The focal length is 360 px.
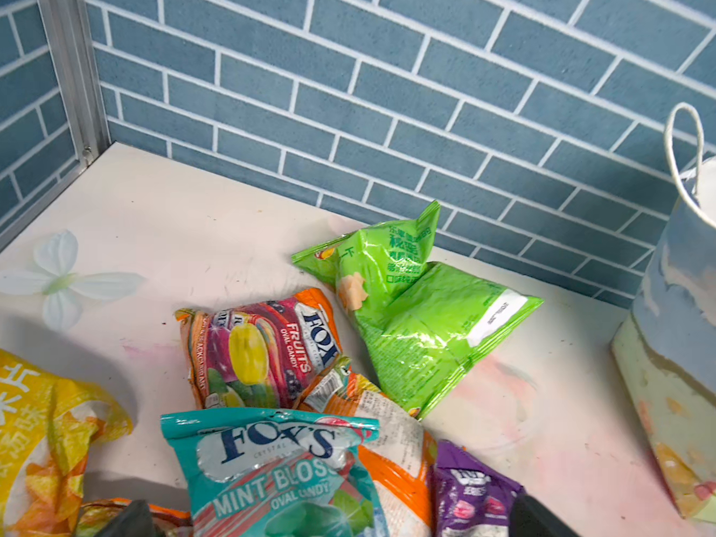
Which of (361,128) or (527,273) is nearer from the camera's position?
(361,128)

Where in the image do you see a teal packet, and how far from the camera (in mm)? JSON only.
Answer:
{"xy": [279, 500], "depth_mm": 182}

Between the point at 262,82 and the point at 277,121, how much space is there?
0.144 feet

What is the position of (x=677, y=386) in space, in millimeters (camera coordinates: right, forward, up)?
(298, 356, -105)

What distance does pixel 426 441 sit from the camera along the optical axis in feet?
0.933

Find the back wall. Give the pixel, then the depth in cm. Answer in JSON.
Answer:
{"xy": [386, 91], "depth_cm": 43.3}

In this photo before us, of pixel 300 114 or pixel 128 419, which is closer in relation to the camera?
pixel 128 419

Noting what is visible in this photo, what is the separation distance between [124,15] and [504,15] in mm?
397

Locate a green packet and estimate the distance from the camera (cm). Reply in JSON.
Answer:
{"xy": [419, 309], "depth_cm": 31.5}

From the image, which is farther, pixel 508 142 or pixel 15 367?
pixel 508 142

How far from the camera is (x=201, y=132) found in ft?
1.551

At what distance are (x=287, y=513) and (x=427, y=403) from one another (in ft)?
0.559

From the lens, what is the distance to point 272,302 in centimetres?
32.6

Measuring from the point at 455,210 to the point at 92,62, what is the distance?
0.481m

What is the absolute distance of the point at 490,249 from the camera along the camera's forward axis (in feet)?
1.828

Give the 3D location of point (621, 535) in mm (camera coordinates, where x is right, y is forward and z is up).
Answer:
(242, 335, -231)

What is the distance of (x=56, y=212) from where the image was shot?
34.7 cm

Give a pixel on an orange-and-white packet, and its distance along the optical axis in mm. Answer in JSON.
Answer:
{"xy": [396, 444], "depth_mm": 264}

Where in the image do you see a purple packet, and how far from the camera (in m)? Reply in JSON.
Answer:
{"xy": [470, 510], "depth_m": 0.248}

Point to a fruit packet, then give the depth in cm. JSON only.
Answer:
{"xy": [256, 348], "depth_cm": 28.0}

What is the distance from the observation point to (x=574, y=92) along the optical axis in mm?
425

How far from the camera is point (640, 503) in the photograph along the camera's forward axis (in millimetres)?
365

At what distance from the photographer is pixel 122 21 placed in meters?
0.399
